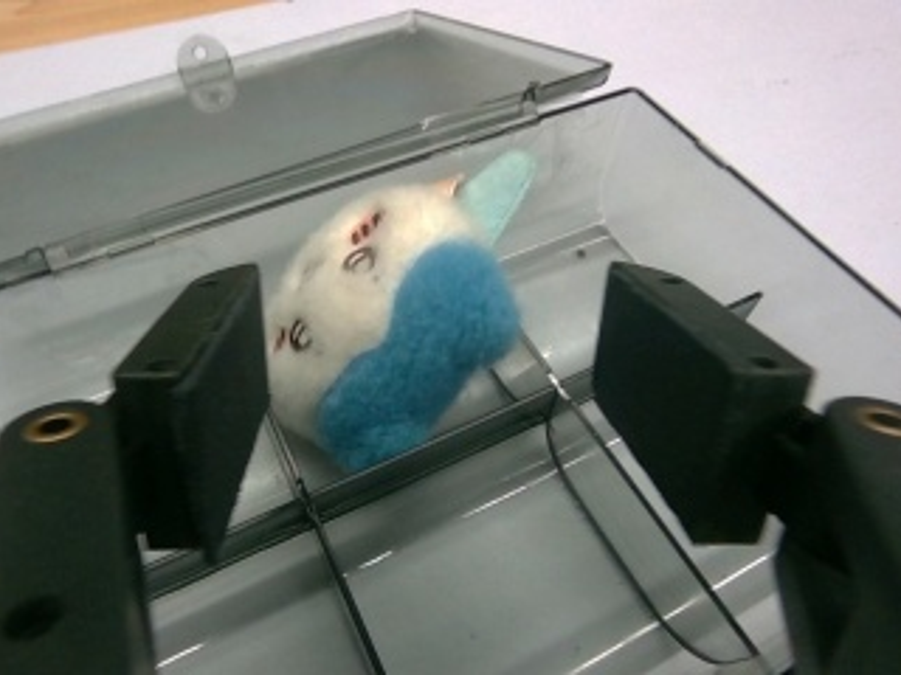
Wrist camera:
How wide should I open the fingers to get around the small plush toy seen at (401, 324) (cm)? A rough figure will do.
5

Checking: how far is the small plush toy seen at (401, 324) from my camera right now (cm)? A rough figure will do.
12

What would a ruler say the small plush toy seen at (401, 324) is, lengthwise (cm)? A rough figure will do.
9

